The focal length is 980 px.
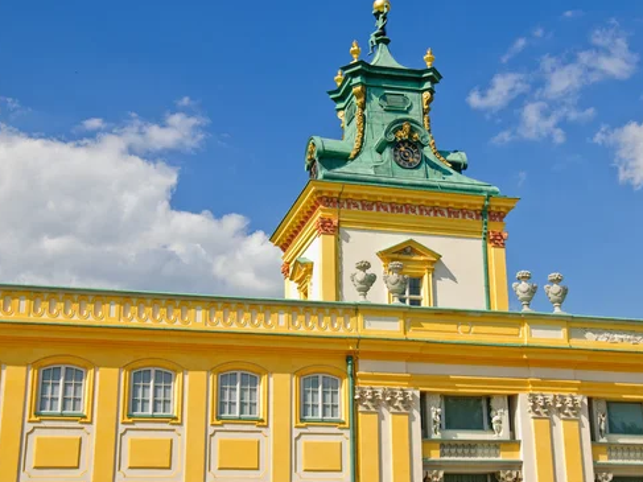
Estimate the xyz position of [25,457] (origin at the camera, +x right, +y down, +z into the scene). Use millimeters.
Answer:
(-7366, 5394, 24523)

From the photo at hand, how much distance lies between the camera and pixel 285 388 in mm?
26783

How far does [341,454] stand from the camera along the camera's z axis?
87.5 feet

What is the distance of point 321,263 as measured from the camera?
114ft

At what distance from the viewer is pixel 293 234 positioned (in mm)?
39287

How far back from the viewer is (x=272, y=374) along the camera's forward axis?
2684 cm

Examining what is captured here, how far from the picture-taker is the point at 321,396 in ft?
89.1

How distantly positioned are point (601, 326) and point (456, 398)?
5.34 meters

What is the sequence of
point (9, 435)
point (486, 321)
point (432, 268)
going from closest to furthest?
1. point (9, 435)
2. point (486, 321)
3. point (432, 268)

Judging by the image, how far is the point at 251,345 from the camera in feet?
87.6

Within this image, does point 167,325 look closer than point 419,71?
Yes

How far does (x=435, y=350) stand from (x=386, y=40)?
1786 cm

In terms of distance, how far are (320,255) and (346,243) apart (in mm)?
1102

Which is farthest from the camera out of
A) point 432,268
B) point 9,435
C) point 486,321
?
point 432,268

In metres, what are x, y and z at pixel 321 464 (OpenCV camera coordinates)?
(0.00, 6.04, 26.45)

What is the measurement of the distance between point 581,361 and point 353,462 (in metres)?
7.84

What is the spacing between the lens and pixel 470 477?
27884 millimetres

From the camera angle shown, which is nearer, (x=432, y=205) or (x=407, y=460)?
(x=407, y=460)

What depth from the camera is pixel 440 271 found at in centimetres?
3557

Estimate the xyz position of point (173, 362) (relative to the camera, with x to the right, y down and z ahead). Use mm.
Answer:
(-3952, 3248, 26207)

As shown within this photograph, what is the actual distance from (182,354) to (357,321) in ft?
16.7

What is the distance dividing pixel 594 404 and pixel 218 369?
11536 mm
